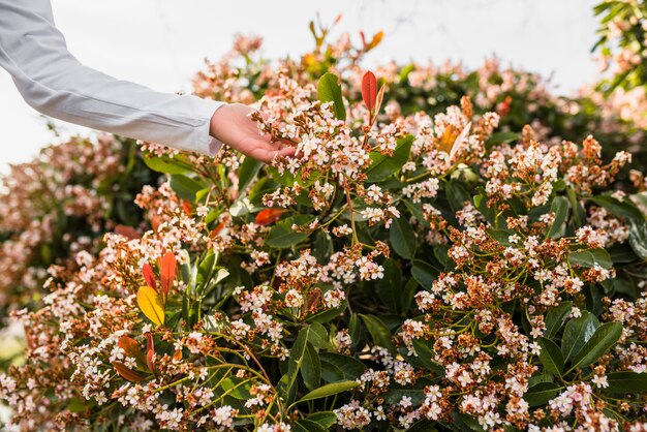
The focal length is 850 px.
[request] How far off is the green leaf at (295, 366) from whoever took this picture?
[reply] 1.44 m from the camera.
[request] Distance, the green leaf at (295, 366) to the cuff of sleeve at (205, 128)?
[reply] Looks like 0.44 m.
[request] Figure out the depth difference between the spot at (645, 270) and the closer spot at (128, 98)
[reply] Just about 0.26 m.
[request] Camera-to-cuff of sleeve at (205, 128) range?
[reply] Roughly 1.47 m.
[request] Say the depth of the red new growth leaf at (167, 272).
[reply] Looks like 1.50 m.
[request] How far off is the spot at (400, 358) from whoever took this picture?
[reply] 1.54 m.
